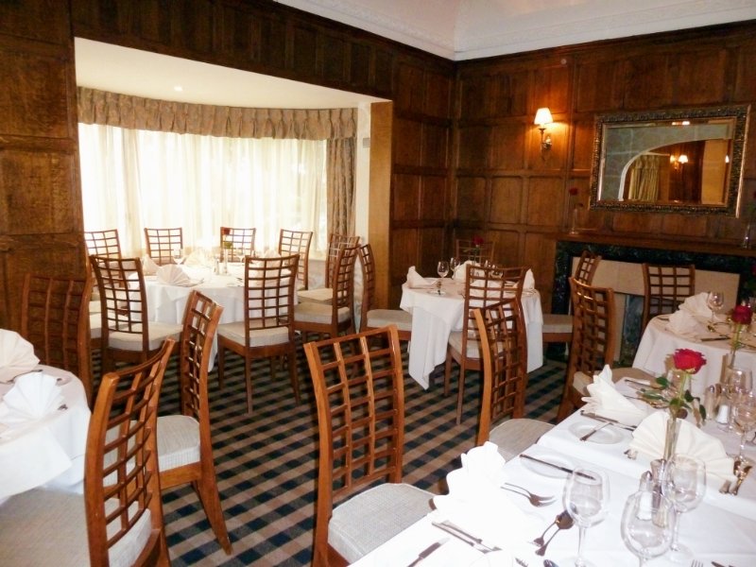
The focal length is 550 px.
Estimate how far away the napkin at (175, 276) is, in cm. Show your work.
Edge pixels: (155, 274), (190, 277)
Real size ≈ 25.1 cm
Apparent size = √((190 − 155)² + (277 − 274)²) = 35 px
Depth = focal length × real size ÷ apparent size = 550 × 25.1 ÷ 35 = 394.4 cm
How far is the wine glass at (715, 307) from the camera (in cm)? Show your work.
Edge pixels: (714, 292), (713, 327)
Real size ≈ 19.6 cm
Apparent size = √((714 − 713)² + (327 − 292)²) = 35 px
Depth = focal length × real size ÷ apparent size = 550 × 19.6 ÷ 35 = 308.0 cm
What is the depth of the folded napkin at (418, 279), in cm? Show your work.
Edge pixels: (406, 281), (433, 281)
Real size ≈ 20.2 cm
Apparent size = 433 − 406 = 27 px
Depth = focal length × real size ÷ apparent size = 550 × 20.2 ÷ 27 = 411.5 cm
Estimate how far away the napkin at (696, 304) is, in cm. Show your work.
Edge pixels: (679, 308), (711, 308)
Real size ≈ 18.9 cm
Apparent size = 711 − 679 = 32 px
Depth = focal length × real size ÷ apparent size = 550 × 18.9 ÷ 32 = 324.8 cm
